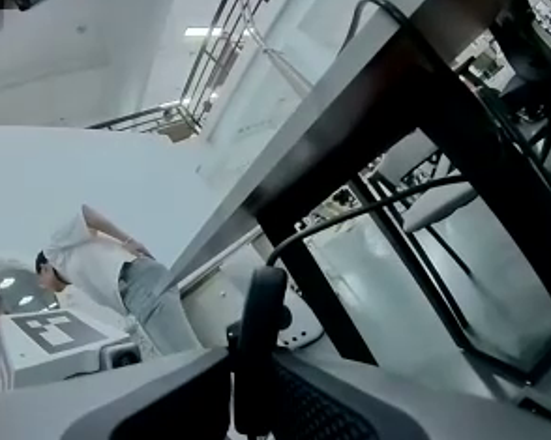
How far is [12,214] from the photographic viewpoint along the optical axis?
1.457 metres

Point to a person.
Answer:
(105, 253)

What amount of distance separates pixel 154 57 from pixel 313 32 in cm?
348.9

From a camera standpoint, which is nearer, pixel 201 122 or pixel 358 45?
pixel 358 45

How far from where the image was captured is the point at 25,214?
1513mm

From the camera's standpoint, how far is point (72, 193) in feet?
5.802

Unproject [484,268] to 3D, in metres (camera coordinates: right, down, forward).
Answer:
(0.889, 0.211, 1.063)

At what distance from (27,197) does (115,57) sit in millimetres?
5018

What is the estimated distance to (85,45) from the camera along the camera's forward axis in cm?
428.5

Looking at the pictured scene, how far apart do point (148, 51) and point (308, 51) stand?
140.45 inches

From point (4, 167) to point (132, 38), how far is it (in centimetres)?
447.4

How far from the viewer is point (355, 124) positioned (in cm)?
27.3

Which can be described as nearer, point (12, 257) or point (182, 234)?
point (12, 257)

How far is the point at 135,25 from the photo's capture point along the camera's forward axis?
4.320 metres

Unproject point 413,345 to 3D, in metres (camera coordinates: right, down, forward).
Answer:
(0.549, 0.498, 1.029)

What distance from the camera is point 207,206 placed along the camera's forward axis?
7.844 ft

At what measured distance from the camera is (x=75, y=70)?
4654mm

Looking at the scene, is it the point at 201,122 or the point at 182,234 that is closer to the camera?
the point at 182,234
